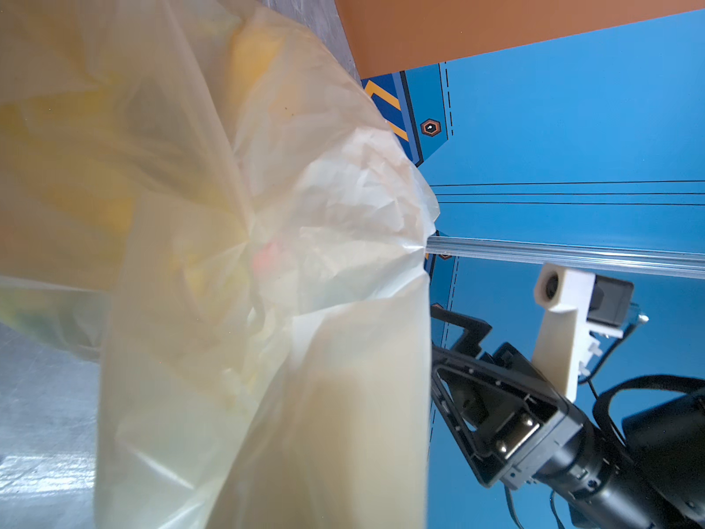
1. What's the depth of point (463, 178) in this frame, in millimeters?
770 mm
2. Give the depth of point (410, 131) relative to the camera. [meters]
0.689 m
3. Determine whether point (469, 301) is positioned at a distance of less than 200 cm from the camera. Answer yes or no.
yes
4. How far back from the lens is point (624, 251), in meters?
0.823 m
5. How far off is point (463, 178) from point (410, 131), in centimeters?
19.0 cm
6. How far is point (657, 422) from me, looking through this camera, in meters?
0.207 m
